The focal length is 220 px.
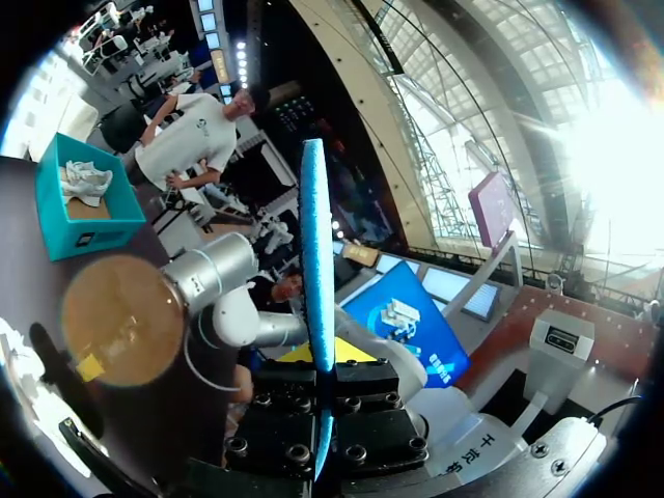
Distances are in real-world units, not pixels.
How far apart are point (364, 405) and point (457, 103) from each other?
4893 mm

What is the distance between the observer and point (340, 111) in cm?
459.1

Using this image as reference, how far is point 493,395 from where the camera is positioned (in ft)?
4.29

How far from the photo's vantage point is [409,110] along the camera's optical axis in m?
4.13

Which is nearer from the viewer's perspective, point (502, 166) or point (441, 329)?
point (441, 329)

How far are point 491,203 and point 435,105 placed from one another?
3420 millimetres

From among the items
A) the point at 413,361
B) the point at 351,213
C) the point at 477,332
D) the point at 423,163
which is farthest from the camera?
the point at 351,213

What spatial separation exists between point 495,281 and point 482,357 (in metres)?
1.35

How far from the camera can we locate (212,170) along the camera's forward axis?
4.010 feet

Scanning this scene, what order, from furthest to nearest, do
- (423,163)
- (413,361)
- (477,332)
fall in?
1. (423,163)
2. (477,332)
3. (413,361)

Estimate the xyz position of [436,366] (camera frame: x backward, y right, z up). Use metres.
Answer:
(-1.309, 0.772, -0.816)

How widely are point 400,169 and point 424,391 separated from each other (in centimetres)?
526.7

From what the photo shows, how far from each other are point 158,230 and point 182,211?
46.5cm

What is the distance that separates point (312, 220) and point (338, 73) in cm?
547.2

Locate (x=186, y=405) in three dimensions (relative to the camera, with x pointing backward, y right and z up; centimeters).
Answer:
(-39.0, -38.8, -40.7)

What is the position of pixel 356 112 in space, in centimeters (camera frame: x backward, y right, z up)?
(-442.8, 63.0, 337.8)

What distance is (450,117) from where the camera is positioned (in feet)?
11.28

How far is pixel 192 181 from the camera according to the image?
3.816 feet

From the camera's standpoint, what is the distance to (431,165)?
177.30 inches

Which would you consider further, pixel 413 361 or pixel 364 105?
pixel 364 105

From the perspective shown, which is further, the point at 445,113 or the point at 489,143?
the point at 445,113

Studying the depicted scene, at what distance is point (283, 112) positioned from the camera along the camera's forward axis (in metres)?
4.70

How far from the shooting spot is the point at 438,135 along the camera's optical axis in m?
4.02
